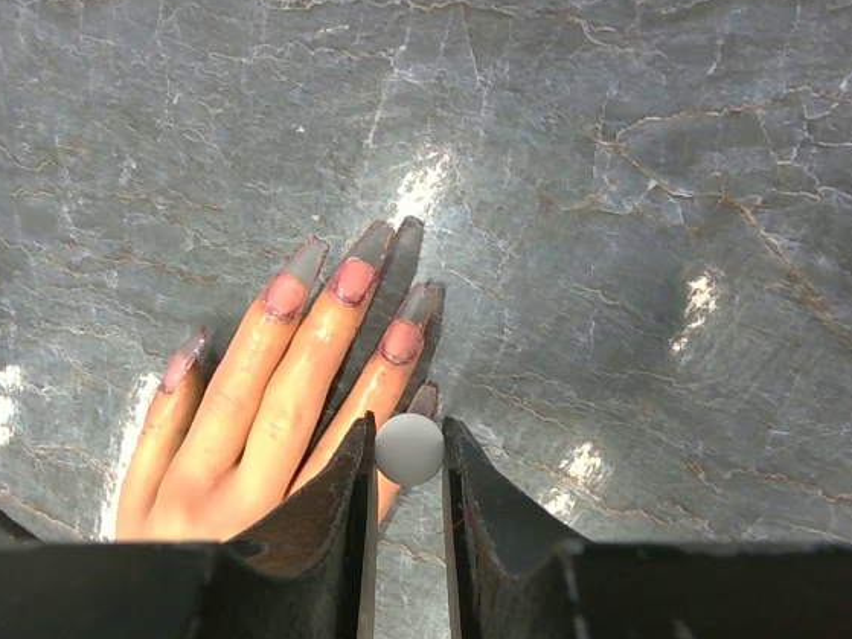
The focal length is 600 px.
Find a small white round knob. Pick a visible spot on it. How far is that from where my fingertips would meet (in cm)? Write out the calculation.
Where the fingertips would meet: pixel (413, 434), depth ≈ 14.9 cm
Small white round knob: pixel (409, 439), depth ≈ 12.7 cm
Ahead = object depth - fingertip depth = 12.7 - 14.9 = -2.2 cm
Right of the fingertips ≈ -0.1 cm
Down from the fingertips ≈ -0.2 cm
Distance = √(ahead² + right² + down²) = √((-2.2)² + (-0.1)² + (-0.2)²) = 2.2 cm
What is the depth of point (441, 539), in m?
0.198
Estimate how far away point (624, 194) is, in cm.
15.2
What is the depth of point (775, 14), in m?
0.132
